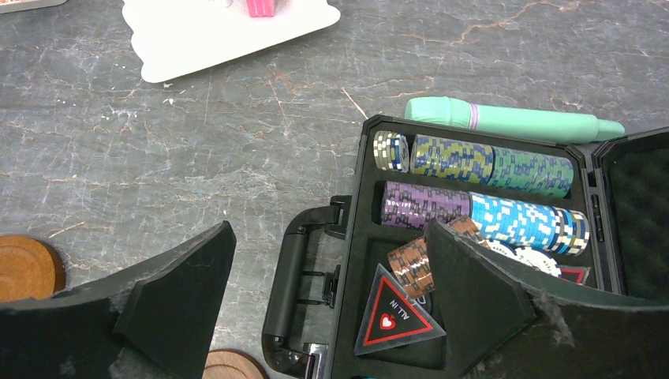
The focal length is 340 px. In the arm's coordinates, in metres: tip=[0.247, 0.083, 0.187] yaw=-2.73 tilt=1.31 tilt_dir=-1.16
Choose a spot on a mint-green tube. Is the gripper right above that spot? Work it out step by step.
Mint-green tube: at (565, 128)
Going straight down, the gripper lands at: (329, 279)
Gap right in the image ≈ 0.244 m
Gap up in the image ≈ 0.157 m
Image right, in the arm's axes = (cos(yaw), sin(yaw)) = (cos(-2.73), sin(-2.73)) = (-0.916, -0.400)
Image up, in the arm's axes = (-sin(yaw), cos(yaw)) = (0.400, -0.916)
Move = gap right × image right + gap up × image up = 0.244 × (-0.916, -0.400) + 0.157 × (0.400, -0.916) = (-0.161, -0.241) m
Target = tip + move = (0.247, 0.083) + (-0.161, -0.241) = (0.086, -0.158) m
Distance to move = √((-0.161)² + (-0.241)²) = 0.290 m
Lined up (within 0.02 m)? 0.290 ≥ 0.02, so no
